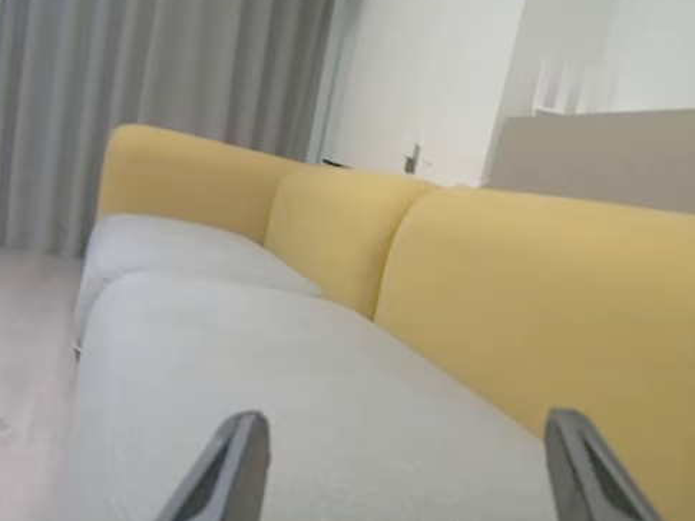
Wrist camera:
Estimate how far from the lens the point at column 255, row 50 is. I need it in feet. Tell me briefly.
Close to 12 ft.

Check whether the distance from the camera to the point at column 228, row 100 is below 5 ft. Reply YES or NO.
NO

the point at column 542, row 387 further from lens than the point at column 492, row 27
Reply YES or NO.
NO

Which is nearer to the camera, would you say: the point at column 70, row 242 or the point at column 553, row 304? Answer in a sentence.
That would be the point at column 553, row 304.

distance from camera to the point at column 139, row 344 (feet)? Tell me briefly.
Roughly 3 ft from the viewpoint.

What distance separates the point at column 492, row 27 from the point at column 255, row 50 (feet)? Tell me briefly.
Straight line: 6 ft.

how far away is the point at column 70, row 242 from the point at column 228, row 100
I need it in feet. Answer in a sentence.
That's roughly 3 ft.

